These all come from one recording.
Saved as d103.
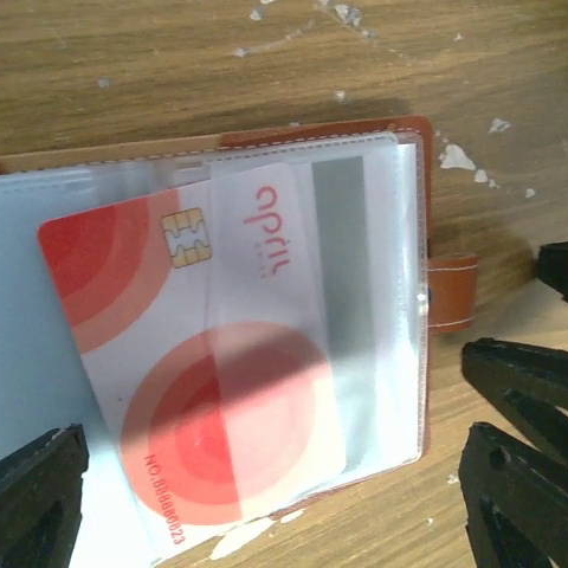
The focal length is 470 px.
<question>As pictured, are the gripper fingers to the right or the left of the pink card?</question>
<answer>right</answer>
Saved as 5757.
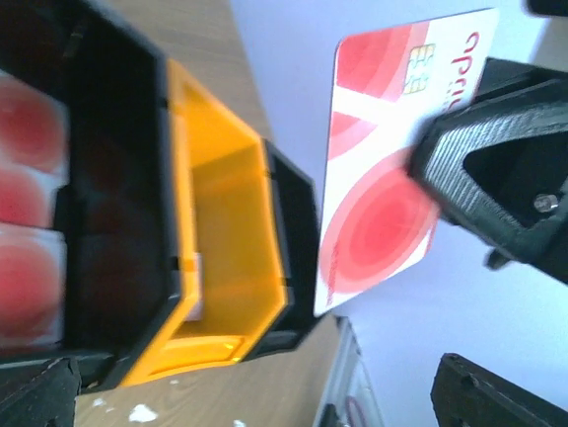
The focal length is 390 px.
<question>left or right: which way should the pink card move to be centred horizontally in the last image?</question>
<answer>left</answer>
